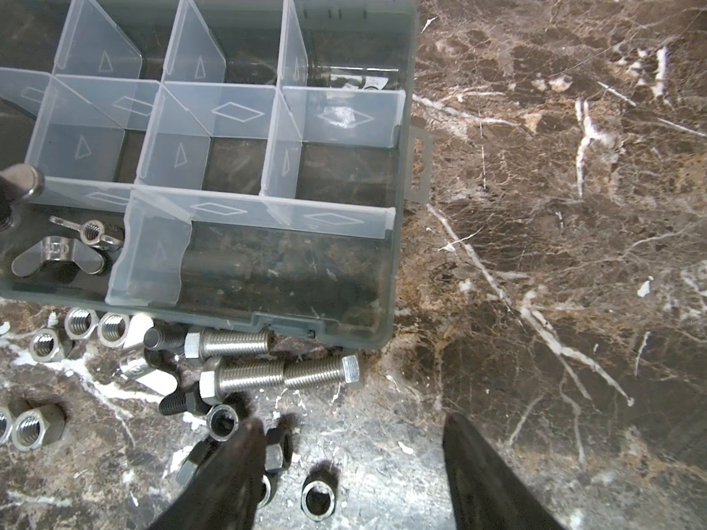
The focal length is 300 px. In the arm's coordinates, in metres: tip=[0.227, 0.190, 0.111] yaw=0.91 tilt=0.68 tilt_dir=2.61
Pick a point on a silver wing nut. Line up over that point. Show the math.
Silver wing nut: at (23, 181)
Going straight down, the gripper lands at: (369, 378)
Error right in the image ≈ -0.147 m
Error up in the image ≈ 0.091 m
Image right, in the arm's axes = (cos(yaw), sin(yaw)) = (cos(0.91), sin(0.91)) = (0.614, 0.790)
Image up, in the arm's axes = (-sin(yaw), cos(yaw)) = (-0.790, 0.614)
Move = error right × image right + error up × image up = -0.147 × (0.614, 0.790) + 0.091 × (-0.790, 0.614) = (-0.162, -0.060) m
Goal = tip + move = (0.227, 0.190) + (-0.162, -0.060) = (0.065, 0.130) m
Distance to move = √((-0.162)² + (-0.060)²) = 0.173 m
Already lined up (within 0.02 m)? 0.173 ≥ 0.02, so no
